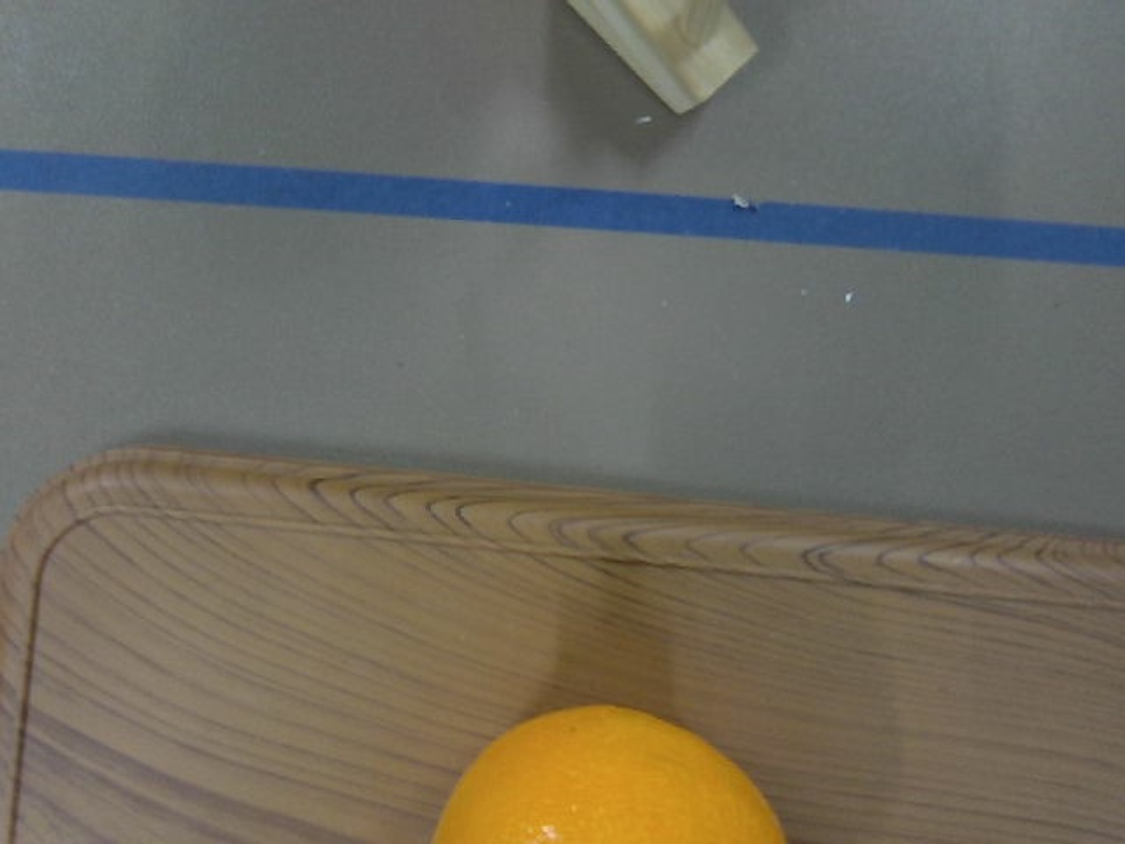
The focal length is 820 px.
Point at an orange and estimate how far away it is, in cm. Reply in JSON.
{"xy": [587, 774], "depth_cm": 15.0}
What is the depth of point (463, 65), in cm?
20.3
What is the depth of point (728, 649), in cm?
18.9
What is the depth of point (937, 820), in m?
0.190
